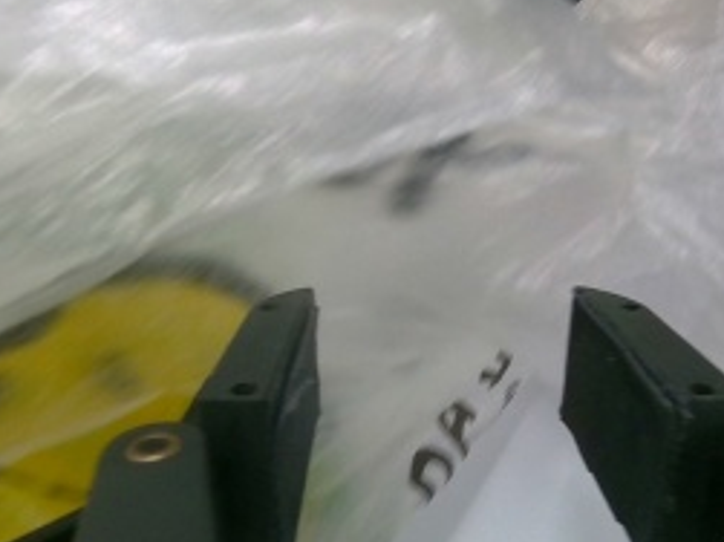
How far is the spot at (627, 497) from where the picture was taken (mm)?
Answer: approx. 76 mm
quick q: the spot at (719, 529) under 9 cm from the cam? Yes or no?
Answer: yes
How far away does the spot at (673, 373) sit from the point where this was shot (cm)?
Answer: approx. 7.1 cm
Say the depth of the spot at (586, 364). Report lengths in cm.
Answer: approx. 8.9 cm
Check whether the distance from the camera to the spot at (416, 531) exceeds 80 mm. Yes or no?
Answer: yes
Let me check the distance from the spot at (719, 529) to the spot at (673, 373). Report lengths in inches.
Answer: approx. 0.7 in
